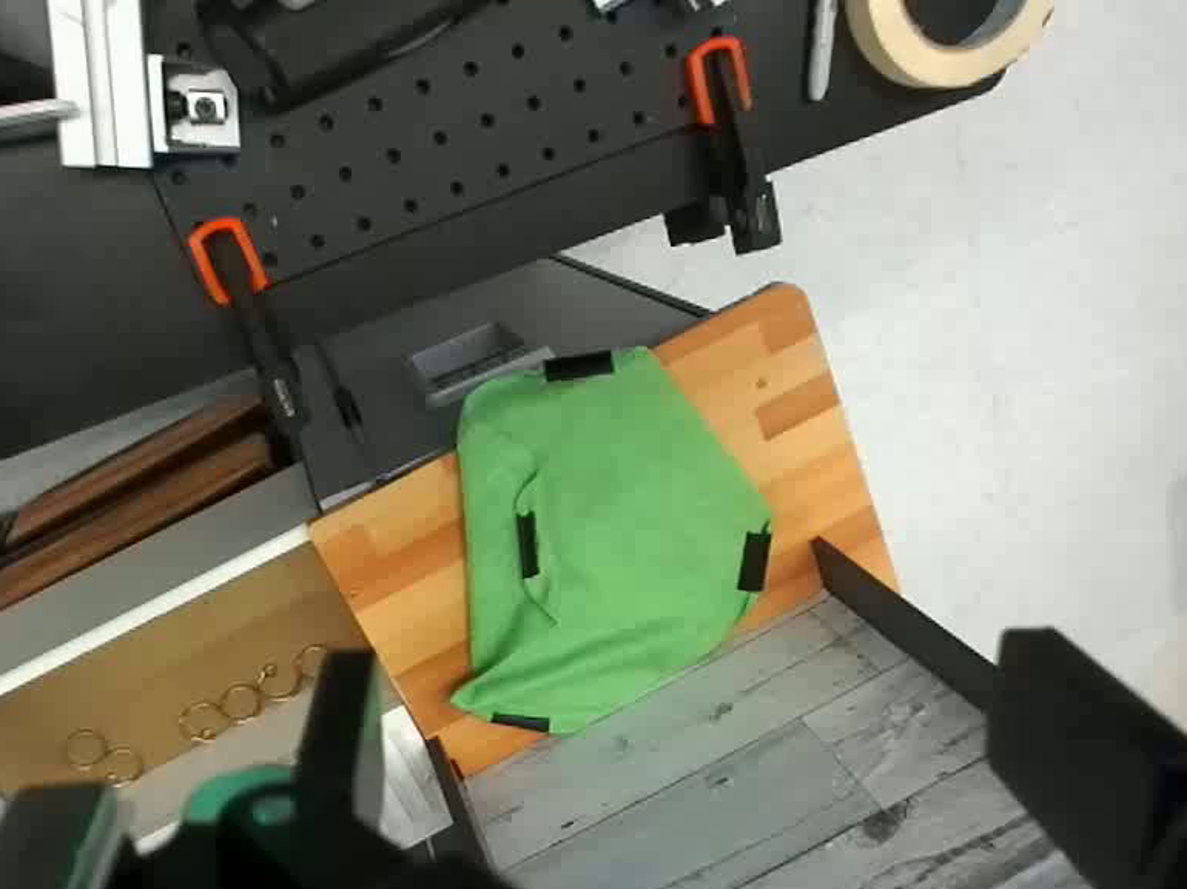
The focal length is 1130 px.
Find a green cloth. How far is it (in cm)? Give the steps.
Position in the image: (591, 452)
Edges: (609, 710), (615, 354)
Span in the image = sqrt((615 - 609)^2 + (710 - 354)^2) = 356 px
Physical span: about 27.1 cm
Depth = focal length * physical span / span in the image = 1130 * 27.1 / 356 = 86.0 cm
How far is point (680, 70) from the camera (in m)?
0.578
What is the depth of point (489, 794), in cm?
85.9
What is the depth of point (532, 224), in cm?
59.8
